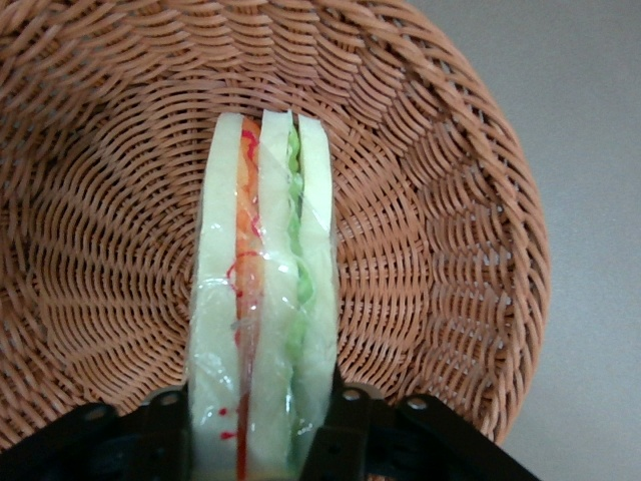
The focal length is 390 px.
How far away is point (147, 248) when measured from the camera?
207mm

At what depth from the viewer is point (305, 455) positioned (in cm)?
11.8

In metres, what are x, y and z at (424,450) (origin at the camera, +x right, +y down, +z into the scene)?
(0.027, 0.055, 0.103)

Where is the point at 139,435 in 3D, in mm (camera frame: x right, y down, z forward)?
(-47, 49, 99)

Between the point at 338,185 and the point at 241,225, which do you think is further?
the point at 338,185

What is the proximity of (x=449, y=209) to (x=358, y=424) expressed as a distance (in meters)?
0.12

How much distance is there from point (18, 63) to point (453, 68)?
0.17 m

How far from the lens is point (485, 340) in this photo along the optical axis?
0.18 m

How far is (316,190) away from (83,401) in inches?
7.44

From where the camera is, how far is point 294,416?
12.1 cm

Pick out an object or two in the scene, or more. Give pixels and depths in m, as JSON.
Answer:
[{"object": "wrapped triangular sandwich", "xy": [262, 311], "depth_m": 0.124}]

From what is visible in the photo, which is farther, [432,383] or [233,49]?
[432,383]

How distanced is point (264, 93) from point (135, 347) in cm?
15.5

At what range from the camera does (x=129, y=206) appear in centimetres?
20.2

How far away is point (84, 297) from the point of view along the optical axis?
8.22 inches

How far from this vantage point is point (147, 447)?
0.09 metres

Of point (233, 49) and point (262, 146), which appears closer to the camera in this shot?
point (262, 146)

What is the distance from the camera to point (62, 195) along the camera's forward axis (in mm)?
199
